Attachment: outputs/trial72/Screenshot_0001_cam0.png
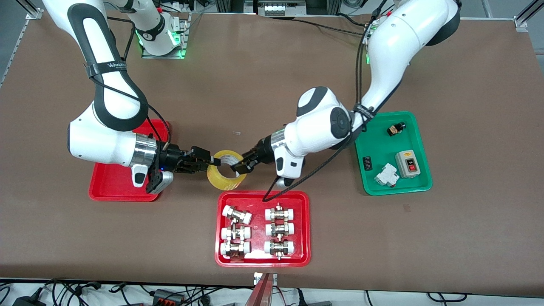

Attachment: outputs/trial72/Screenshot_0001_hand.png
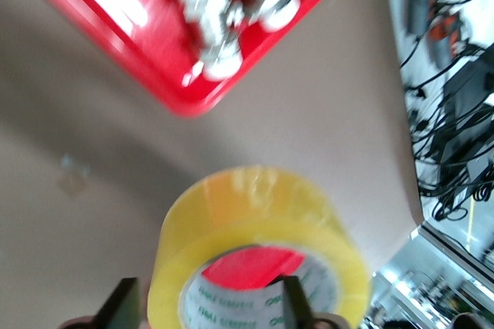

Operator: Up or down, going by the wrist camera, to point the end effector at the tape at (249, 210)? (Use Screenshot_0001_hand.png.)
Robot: up
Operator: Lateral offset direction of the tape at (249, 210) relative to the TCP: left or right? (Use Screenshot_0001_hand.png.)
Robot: right
